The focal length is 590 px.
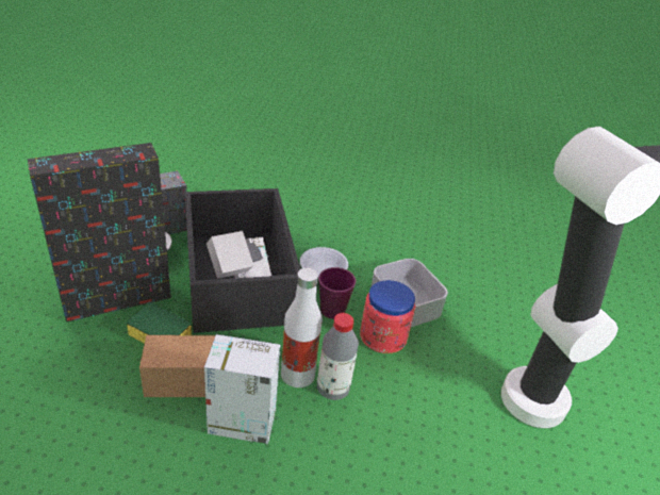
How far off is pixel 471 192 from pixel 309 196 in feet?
1.439

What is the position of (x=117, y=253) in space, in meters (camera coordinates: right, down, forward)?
(-0.379, 0.011, 1.028)

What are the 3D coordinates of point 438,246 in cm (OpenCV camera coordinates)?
(25.0, -0.2, 137.2)

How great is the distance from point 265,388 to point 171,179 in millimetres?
610

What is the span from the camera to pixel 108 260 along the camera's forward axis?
1027mm

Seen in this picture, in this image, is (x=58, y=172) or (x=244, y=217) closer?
(x=58, y=172)

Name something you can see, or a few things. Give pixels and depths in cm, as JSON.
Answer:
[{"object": "box", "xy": [175, 365], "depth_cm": 92.0}, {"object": "bottle", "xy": [301, 333], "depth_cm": 92.6}, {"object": "jar", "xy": [388, 316], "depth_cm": 103.2}, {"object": "sponge", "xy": [157, 324], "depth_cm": 104.1}]

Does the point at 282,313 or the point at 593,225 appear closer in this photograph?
the point at 593,225

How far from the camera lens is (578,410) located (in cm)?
103.4

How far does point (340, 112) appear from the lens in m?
1.899

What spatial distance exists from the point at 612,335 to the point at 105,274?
844mm

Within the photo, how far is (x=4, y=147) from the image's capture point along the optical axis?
5.026 feet

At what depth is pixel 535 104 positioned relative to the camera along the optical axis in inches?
82.50

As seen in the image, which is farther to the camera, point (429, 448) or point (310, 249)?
point (310, 249)

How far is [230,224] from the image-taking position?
1.299 m

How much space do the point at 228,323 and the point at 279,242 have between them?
0.232 metres

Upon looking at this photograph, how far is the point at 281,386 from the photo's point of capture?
3.293 feet

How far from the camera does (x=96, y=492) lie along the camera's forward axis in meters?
0.821
